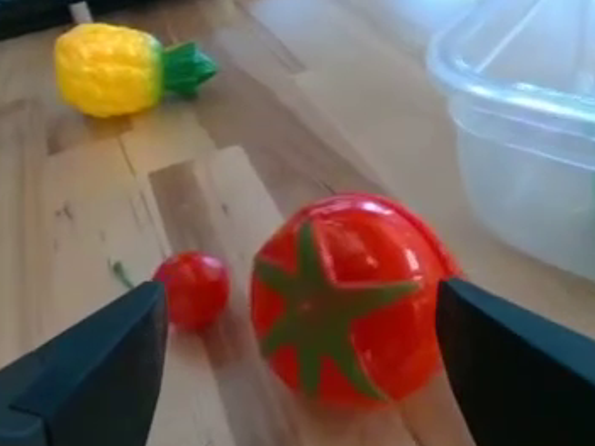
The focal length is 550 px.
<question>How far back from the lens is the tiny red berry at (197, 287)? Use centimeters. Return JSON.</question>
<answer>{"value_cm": 16.4}</answer>
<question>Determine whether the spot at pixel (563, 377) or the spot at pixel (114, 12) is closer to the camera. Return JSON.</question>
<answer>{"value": "spot at pixel (563, 377)"}</answer>
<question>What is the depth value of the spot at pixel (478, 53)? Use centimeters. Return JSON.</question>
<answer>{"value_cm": 17.1}</answer>
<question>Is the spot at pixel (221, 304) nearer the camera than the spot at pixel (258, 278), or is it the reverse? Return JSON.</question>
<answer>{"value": "spot at pixel (258, 278)"}</answer>
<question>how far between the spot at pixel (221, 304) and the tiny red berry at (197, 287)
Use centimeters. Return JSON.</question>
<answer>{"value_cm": 1.0}</answer>
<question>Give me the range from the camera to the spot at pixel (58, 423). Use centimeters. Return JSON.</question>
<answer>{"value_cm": 5.9}</answer>
